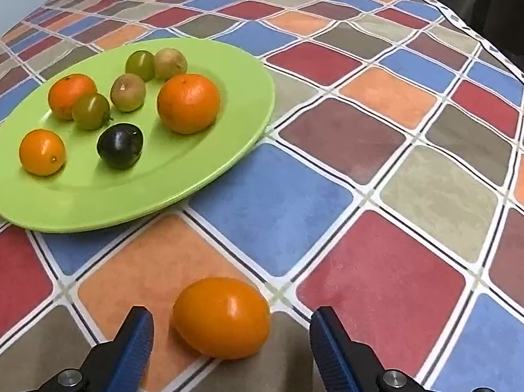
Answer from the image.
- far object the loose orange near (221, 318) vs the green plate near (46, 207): The green plate
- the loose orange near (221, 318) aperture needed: 0.038 m
